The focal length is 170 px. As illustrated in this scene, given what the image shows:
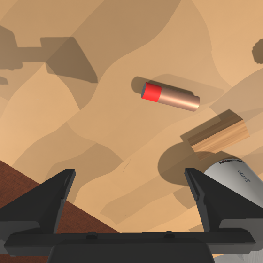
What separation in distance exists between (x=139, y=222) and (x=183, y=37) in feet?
1.039

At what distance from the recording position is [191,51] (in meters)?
0.183

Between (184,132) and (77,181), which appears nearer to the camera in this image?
(184,132)

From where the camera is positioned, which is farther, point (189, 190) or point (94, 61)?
point (189, 190)

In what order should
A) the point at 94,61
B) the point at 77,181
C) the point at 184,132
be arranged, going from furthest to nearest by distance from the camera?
the point at 77,181 > the point at 184,132 > the point at 94,61

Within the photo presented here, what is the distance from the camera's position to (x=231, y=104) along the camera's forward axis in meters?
0.215

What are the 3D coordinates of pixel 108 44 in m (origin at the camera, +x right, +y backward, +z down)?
(-0.024, -0.178, -0.090)

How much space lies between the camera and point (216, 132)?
0.216 meters

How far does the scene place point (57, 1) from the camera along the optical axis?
159 mm

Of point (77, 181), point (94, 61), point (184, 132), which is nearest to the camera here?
point (94, 61)

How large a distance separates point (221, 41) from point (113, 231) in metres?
1.729

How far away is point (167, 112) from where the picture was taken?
0.219 m

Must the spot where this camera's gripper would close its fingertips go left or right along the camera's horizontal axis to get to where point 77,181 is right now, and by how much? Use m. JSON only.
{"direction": "left", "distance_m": 0.085}

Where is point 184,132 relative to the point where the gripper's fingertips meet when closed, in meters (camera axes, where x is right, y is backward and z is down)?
(0.073, -0.106, -0.028)

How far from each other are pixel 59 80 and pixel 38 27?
0.052 meters

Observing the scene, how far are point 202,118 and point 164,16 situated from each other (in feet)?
0.413

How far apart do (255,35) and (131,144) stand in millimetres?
185

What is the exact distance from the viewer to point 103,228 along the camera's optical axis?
1540 millimetres

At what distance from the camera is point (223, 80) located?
200mm

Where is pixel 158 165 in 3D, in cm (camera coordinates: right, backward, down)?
(4.1, -26.2, 5.1)

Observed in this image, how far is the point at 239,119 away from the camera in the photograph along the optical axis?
0.691 ft

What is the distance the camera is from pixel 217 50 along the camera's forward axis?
184 mm

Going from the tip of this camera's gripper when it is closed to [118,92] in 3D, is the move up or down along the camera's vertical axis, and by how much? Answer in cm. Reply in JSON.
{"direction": "up", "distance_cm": 7.5}

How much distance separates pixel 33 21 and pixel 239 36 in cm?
20.6

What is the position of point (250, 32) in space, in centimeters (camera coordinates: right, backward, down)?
(12.1, -17.6, -10.1)

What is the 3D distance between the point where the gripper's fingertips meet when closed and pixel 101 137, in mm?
115

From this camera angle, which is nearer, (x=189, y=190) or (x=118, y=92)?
(x=118, y=92)
